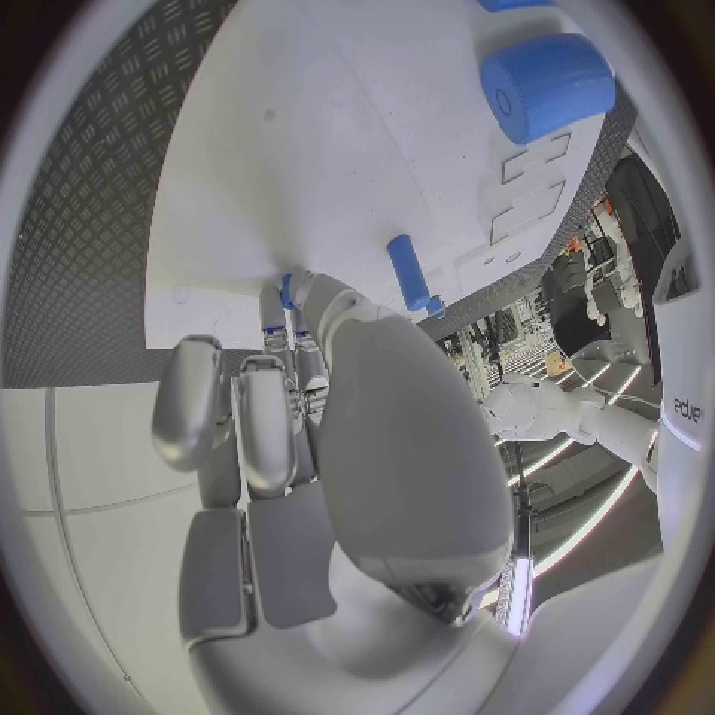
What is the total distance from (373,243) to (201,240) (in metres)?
0.104

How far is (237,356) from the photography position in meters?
0.242

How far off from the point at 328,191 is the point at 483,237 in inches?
6.18

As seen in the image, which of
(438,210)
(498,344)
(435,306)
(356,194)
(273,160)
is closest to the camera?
(273,160)

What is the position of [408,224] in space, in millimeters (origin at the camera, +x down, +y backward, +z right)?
(-71, -118, 39)

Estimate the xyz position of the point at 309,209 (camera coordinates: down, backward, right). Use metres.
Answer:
(-0.060, -0.090, -0.021)

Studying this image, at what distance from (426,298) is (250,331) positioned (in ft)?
0.567

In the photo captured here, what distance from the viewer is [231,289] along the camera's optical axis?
0.414ft

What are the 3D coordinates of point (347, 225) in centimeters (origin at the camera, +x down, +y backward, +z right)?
(-6.1, -10.7, -0.1)

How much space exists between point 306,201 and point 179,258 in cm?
7.6

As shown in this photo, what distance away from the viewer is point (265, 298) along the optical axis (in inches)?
4.92

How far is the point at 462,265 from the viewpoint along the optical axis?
0.196m

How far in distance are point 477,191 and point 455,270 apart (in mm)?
103

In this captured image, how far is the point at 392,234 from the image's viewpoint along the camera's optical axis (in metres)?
0.124

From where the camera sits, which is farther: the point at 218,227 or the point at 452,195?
the point at 452,195

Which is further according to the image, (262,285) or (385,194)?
(262,285)

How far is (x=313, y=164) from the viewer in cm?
7.0

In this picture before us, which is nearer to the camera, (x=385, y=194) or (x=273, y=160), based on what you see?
(x=273, y=160)

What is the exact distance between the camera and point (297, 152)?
0.208ft

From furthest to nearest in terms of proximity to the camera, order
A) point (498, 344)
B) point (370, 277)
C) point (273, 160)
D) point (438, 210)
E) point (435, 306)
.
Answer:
1. point (498, 344)
2. point (435, 306)
3. point (370, 277)
4. point (438, 210)
5. point (273, 160)

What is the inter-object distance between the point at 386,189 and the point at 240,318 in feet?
0.488

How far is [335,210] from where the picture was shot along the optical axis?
96 mm

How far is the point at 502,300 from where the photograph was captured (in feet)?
1.416
